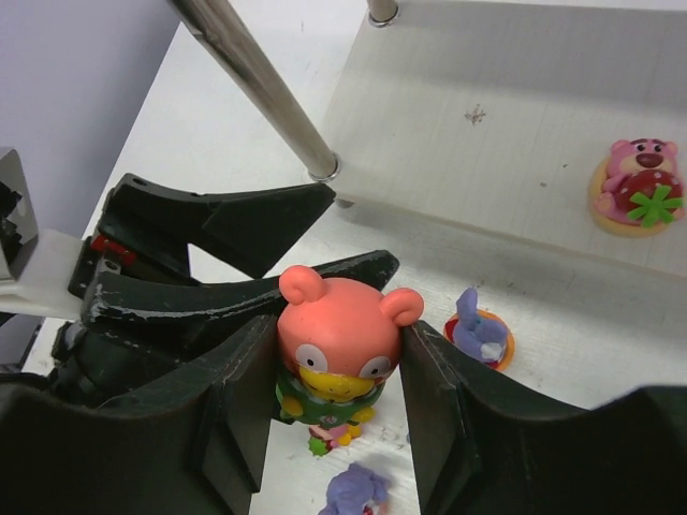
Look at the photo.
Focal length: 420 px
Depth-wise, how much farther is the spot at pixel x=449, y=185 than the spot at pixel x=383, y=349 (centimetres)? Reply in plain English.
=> Relative to the camera, the spot at pixel x=449, y=185 is deeper than the spot at pixel x=383, y=349 by 20.6 cm.
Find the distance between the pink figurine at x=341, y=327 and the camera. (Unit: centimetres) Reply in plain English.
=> The scene depth at the pink figurine at x=341, y=327 is 12.4 cm.
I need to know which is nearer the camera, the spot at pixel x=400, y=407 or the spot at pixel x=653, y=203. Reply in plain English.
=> Between the spot at pixel x=400, y=407 and the spot at pixel x=653, y=203, the lens is nearest to the spot at pixel x=653, y=203.
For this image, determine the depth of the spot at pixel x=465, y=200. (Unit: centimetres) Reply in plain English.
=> The spot at pixel x=465, y=200 appears at a camera distance of 32.5 cm.
